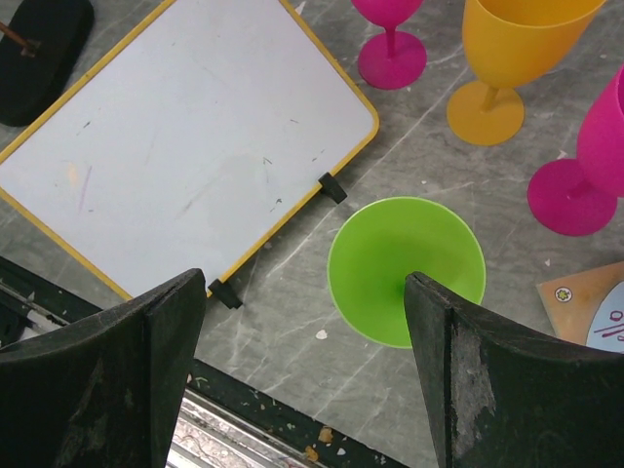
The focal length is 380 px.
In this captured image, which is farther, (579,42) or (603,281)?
(579,42)

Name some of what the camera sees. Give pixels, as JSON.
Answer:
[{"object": "green glass", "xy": [406, 270]}]

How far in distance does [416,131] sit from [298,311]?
0.221m

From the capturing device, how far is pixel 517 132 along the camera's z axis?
1.232ft

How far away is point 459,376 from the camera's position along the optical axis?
0.307ft

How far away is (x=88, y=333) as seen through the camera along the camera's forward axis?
0.080 metres

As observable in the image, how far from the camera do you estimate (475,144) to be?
15.06 inches

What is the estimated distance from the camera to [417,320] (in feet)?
0.424

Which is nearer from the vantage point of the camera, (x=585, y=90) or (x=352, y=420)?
(x=352, y=420)

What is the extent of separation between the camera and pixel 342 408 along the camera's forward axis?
1.143 feet

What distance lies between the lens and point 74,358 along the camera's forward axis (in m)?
0.065

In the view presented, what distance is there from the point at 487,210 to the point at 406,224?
170 millimetres

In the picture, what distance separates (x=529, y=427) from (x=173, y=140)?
0.344 m

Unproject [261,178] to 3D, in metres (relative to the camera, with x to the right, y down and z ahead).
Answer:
(-0.055, -0.050, 0.365)

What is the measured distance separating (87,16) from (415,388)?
62.7 centimetres

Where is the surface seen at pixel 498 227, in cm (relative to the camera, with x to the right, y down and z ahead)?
(16.9, -0.3, 35.9)

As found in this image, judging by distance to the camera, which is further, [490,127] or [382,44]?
[382,44]

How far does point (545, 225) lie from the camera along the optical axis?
1.150 ft
